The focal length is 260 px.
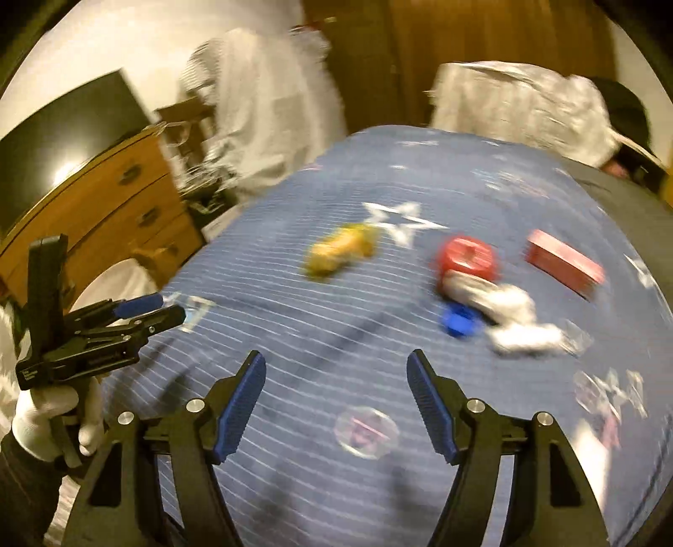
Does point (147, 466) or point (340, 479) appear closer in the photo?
point (147, 466)

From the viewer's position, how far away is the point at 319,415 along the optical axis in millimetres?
202

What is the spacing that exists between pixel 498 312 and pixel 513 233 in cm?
23.3

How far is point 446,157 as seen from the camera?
2.120ft

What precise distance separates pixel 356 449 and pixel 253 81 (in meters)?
1.52

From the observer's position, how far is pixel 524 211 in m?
0.41

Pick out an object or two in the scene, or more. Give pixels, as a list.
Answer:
- white glove (46, 417)

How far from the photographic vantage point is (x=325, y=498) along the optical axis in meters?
0.15

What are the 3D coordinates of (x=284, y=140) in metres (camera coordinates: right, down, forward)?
(-0.279, -0.800, 1.208)

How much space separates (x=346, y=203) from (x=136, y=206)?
0.76 m

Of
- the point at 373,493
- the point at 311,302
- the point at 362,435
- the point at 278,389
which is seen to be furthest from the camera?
the point at 311,302

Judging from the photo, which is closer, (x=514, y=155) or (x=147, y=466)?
(x=147, y=466)

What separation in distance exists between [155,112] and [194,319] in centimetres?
127.2

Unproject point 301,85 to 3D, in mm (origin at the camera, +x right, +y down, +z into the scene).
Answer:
(-228, -1339, 1299)

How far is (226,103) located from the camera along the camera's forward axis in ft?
3.25

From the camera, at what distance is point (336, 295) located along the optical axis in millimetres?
307

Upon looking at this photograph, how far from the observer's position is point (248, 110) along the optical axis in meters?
1.04

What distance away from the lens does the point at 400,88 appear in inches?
70.81
